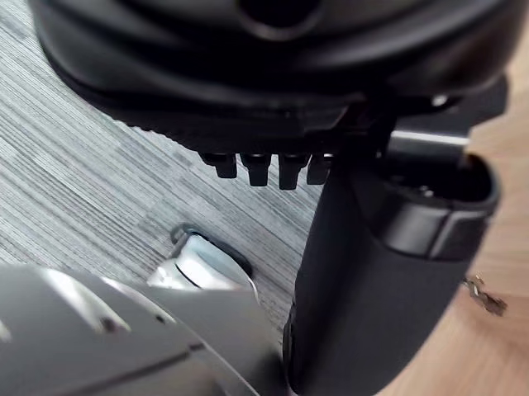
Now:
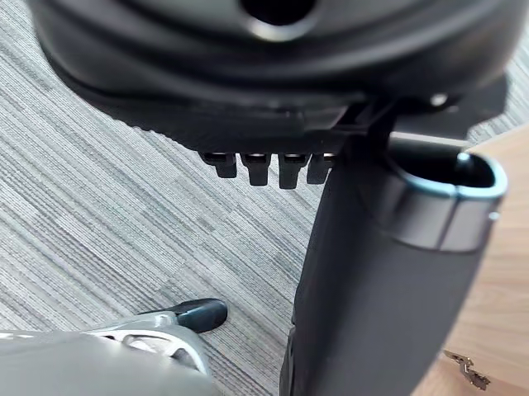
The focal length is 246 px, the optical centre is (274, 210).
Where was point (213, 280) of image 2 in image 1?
[193, 215]
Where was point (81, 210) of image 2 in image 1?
[57, 149]
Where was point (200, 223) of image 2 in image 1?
[176, 158]
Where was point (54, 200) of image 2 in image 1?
[31, 140]
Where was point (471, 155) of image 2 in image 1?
on the gripper
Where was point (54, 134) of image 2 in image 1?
[30, 78]
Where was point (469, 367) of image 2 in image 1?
[481, 289]
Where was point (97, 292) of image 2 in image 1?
[77, 227]
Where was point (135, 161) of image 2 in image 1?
hidden
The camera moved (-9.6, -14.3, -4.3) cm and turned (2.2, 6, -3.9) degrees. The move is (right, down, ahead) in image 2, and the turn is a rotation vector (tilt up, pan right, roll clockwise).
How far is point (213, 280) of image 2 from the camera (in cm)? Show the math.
Match in image 1: (193, 215)
Lens distortion: small
Without the rotation = (193, 215) rotated by (-2.2, -6, 3.9) degrees = (163, 218)
Parallax in y = 218 − 280 = -62 px
Pixels from centre = 218 − 210 = 8 px
Depth = (focal length × move down − pixels from centre × move ahead) / parallax = (246 × (-14.3) − 8 × (-4.3)) / (-62) = (-3517.8 − (-34.4)) / (-62) = -3483.4 / (-62) = 56.2 cm
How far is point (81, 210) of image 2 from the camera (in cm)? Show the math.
Match in image 1: (57, 149)
Lens distortion: small
Without the rotation = (57, 149) rotated by (-2.2, -6, 3.9) degrees = (14, 136)
Parallax in y = 136 − 210 = -74 px
Pixels from centre = 136 − 210 = -74 px
Depth = (focal length × move down − pixels from centre × move ahead) / parallax = (246 × (-14.3) − (-74) × (-4.3)) / (-74) = (-3517.8 − 318.2) / (-74) = -3836 / (-74) = 51.8 cm
